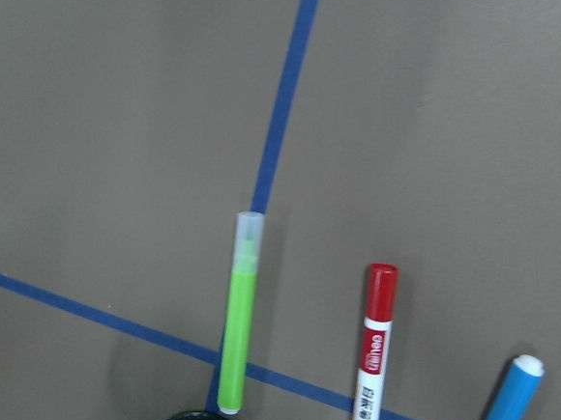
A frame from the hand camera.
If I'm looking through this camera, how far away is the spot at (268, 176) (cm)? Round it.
29
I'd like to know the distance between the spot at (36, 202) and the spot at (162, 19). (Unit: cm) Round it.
16
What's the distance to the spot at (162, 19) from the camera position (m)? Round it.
0.29
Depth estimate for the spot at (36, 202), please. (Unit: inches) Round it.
13
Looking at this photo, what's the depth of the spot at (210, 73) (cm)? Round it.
29
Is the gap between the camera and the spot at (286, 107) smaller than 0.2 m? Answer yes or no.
No
